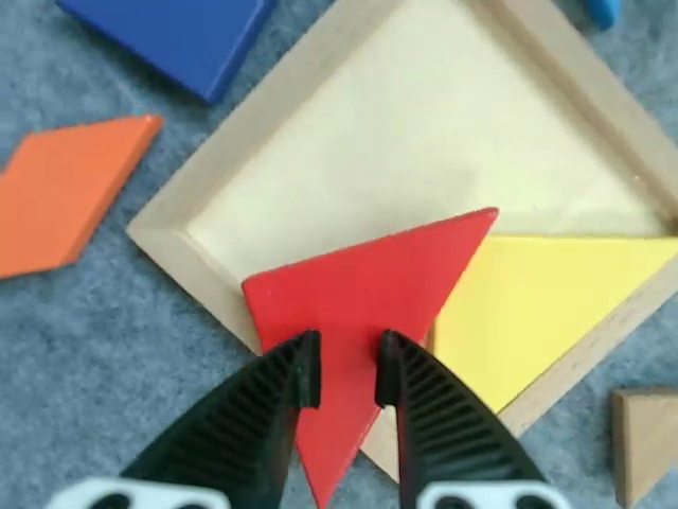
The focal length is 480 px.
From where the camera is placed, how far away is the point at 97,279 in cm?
13.8

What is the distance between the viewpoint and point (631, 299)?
13.4 cm

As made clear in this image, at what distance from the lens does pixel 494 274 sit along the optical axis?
0.13 meters

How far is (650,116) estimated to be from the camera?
13.6 centimetres

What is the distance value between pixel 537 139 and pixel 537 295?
1.70 inches

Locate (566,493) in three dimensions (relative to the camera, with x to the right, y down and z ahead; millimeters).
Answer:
(67, 75, 150)

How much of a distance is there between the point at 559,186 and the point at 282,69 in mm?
82

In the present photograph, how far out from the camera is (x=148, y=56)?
0.399 feet

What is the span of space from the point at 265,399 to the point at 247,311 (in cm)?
4.1

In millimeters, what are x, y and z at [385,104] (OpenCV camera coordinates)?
(9, -41, 131)

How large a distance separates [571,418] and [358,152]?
103 mm

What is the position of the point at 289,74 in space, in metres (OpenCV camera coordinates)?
(-0.016, -0.046, 0.124)

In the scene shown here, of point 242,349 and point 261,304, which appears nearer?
point 261,304

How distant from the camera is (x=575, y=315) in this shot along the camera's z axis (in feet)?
0.44

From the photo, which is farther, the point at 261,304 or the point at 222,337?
the point at 222,337

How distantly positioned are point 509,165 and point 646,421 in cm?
8.3

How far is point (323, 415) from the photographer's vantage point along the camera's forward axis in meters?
0.13

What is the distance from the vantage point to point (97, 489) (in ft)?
0.23

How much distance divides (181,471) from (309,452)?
0.180 feet

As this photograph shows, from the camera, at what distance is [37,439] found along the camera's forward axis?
0.14m
